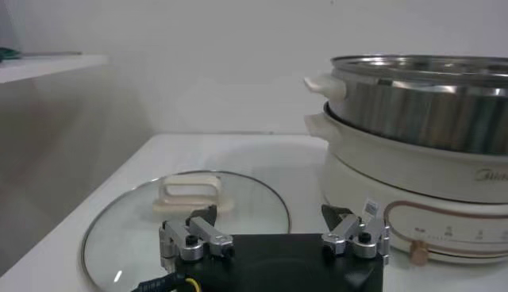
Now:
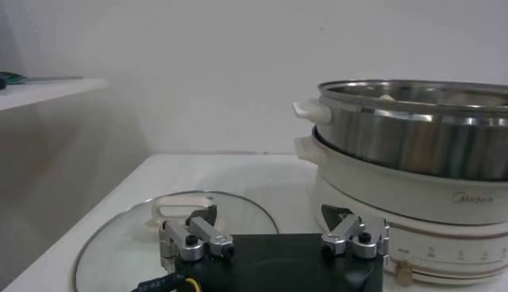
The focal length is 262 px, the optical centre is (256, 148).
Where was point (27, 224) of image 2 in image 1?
[33, 204]
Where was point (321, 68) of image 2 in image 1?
[330, 44]
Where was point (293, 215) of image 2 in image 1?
[301, 194]
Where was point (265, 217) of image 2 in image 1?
[274, 198]
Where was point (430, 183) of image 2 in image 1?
[452, 160]
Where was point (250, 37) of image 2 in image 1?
[256, 10]
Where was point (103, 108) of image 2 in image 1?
[104, 87]
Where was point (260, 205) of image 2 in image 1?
[268, 184]
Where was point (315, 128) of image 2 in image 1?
[327, 104]
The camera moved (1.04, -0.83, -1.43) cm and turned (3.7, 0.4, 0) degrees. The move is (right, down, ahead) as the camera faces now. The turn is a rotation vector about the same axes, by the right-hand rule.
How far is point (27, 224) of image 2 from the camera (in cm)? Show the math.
Same point in image 1: (33, 204)
Lens distortion: small
Without the rotation = (33, 204) rotated by (-3.7, -0.4, 0) degrees = (26, 222)
Parallax in y = 222 − 224 = -2 px, too small to triangulate
Depth ≈ 83.8 cm
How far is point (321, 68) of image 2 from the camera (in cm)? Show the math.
Same point in image 1: (330, 44)
Lens distortion: small
Without the rotation = (330, 44) rotated by (-3.7, -0.4, 0) degrees = (326, 63)
Parallax in x = 326 − 321 = 5 px, too small to triangulate
Depth ≈ 65.9 cm
